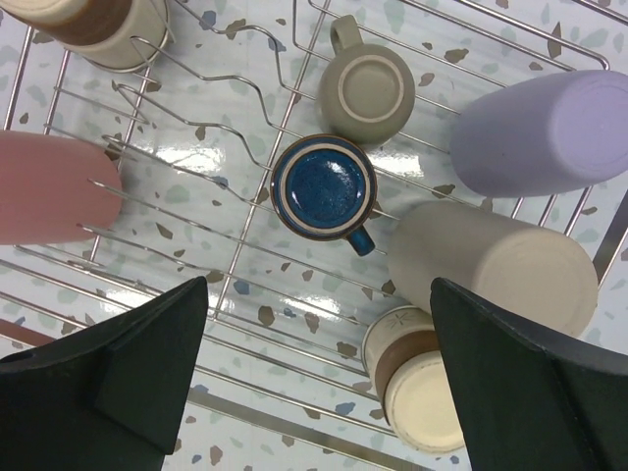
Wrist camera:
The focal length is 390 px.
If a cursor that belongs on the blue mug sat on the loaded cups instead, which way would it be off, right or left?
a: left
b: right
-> b
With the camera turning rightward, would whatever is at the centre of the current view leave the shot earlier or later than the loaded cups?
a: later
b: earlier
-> b
